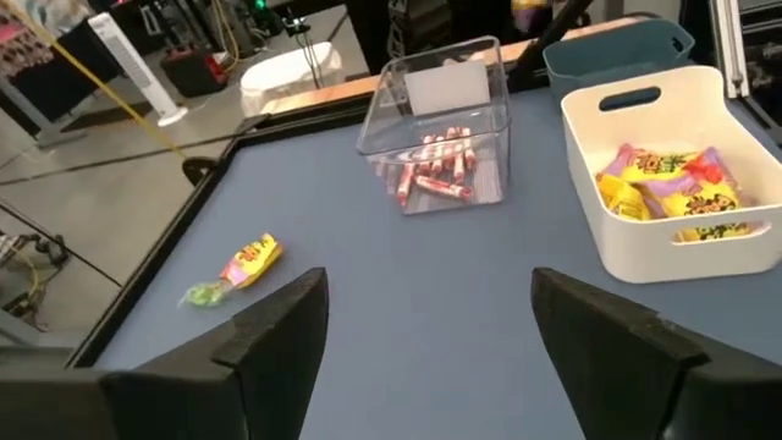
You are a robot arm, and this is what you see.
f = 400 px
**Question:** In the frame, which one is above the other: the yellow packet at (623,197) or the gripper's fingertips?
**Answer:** The yellow packet at (623,197)

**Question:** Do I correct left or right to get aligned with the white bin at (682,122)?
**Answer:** Right

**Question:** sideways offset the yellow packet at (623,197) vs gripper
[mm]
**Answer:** Right by 185 mm

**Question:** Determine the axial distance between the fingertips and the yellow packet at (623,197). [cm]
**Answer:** 22.8 cm

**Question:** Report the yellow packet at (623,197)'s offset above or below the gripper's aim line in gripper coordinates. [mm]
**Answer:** Down by 38 mm

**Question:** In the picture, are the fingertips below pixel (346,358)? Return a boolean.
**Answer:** False

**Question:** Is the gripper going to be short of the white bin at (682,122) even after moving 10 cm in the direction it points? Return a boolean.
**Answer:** True

